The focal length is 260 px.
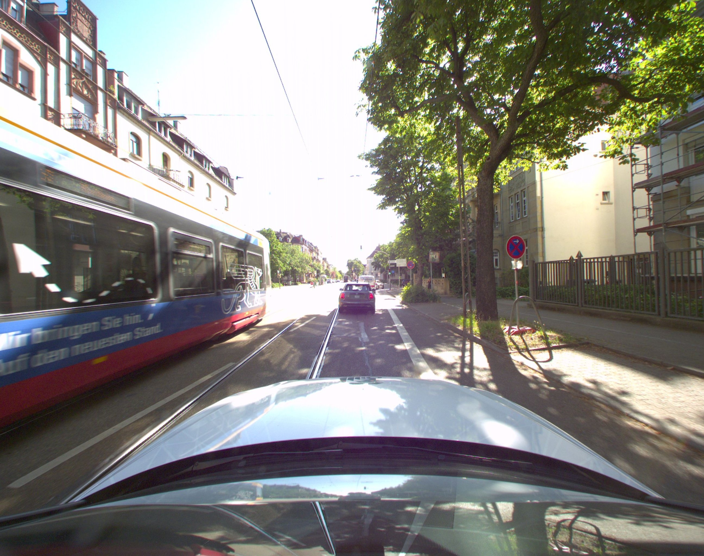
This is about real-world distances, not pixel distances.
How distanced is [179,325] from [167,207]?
2.07m

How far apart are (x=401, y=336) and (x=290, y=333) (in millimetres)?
3136

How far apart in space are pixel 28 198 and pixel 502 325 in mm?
9105

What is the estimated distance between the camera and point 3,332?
2323 mm

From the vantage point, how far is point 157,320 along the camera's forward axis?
4245 millimetres

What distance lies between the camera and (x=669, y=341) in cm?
546

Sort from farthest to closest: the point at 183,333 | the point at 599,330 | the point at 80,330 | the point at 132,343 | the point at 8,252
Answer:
the point at 599,330 > the point at 183,333 > the point at 132,343 > the point at 80,330 > the point at 8,252

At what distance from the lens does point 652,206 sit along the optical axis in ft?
40.2

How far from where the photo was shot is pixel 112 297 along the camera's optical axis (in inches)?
156

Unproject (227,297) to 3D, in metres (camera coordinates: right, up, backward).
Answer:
(-3.28, -0.54, -6.68)

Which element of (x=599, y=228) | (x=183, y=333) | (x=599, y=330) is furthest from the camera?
(x=599, y=228)

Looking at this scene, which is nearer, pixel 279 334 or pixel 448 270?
pixel 279 334

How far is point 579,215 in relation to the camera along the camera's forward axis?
1975 cm

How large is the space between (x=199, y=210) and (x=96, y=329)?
3.24m

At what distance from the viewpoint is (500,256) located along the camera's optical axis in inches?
950

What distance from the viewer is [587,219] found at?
19774 millimetres

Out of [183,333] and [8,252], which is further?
[183,333]

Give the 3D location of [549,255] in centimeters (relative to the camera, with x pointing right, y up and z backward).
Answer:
(1435, 151, -1967)

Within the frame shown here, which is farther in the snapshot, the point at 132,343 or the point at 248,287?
the point at 248,287

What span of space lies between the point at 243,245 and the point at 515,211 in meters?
22.7

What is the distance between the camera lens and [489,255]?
26.9 feet

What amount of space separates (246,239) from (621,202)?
2600 cm

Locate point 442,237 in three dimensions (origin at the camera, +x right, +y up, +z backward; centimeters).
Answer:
(683, 311, -2115)
